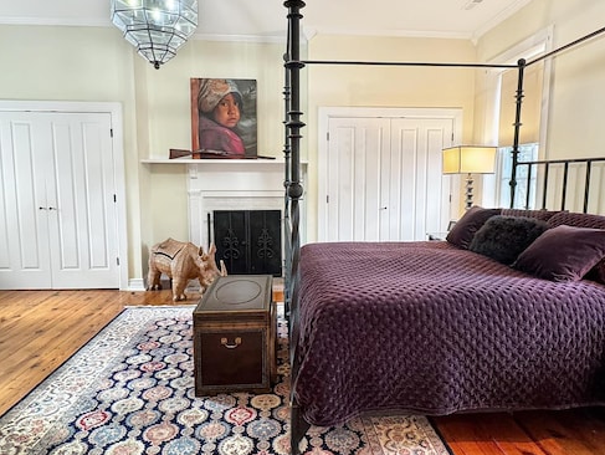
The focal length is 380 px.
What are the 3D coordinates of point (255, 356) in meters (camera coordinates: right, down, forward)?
(-0.25, 0.68, 2.04)

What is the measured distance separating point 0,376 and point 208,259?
1.83 meters

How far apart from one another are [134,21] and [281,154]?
208 cm

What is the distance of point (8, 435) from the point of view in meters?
1.78

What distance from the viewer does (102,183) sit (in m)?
4.03

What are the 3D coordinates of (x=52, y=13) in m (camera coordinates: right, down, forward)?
(-2.36, -2.04, 3.68)

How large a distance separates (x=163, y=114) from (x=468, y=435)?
3.95 metres

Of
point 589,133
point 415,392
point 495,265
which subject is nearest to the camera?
point 415,392

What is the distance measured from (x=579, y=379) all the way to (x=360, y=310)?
101cm

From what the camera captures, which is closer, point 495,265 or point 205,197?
point 495,265

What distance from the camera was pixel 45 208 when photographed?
4.04 m

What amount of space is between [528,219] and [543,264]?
0.61m

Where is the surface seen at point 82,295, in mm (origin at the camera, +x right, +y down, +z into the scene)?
(-2212, 679, 3960)

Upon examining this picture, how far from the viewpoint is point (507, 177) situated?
362 centimetres

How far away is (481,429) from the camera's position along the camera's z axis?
1.76 metres

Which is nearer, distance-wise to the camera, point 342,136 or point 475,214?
point 475,214

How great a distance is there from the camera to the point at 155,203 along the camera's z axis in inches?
169

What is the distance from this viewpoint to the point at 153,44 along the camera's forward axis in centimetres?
259

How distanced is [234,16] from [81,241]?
276 cm

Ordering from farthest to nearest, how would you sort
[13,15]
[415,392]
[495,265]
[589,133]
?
[13,15]
[589,133]
[495,265]
[415,392]

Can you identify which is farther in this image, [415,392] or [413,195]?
[413,195]

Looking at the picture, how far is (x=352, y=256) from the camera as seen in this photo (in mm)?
2334

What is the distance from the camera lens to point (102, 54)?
152 inches
